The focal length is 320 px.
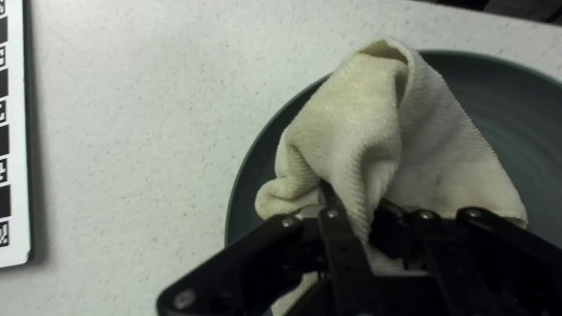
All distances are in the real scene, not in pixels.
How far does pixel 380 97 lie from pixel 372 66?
0.02 meters

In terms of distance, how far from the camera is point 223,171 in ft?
0.89

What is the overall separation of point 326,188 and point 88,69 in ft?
0.93

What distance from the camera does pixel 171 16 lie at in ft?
0.97

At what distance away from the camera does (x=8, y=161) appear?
313 mm

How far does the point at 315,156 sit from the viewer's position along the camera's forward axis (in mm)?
154

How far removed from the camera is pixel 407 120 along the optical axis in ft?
0.50

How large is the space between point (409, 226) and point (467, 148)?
71mm

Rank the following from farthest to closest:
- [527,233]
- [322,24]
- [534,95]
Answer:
[322,24], [534,95], [527,233]

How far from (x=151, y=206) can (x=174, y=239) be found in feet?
0.12

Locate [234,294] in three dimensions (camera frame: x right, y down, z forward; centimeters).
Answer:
(-1.3, 3.7, 8.8)

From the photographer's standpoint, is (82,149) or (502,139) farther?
(82,149)

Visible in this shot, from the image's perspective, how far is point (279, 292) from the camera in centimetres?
11.6

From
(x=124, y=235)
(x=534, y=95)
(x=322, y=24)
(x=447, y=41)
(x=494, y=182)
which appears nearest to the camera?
(x=494, y=182)

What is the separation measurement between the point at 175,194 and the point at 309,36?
0.17m

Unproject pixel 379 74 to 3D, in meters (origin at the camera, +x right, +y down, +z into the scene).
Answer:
(0.044, -0.038, 0.145)

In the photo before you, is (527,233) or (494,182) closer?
(527,233)

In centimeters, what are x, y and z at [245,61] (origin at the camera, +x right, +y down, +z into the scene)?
(-3.2, -8.2, 27.2)

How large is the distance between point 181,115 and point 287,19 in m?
0.12

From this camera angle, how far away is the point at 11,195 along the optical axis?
306mm

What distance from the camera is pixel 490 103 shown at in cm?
21.1

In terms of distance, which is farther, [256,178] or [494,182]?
[256,178]

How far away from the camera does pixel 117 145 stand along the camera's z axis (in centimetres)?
30.2
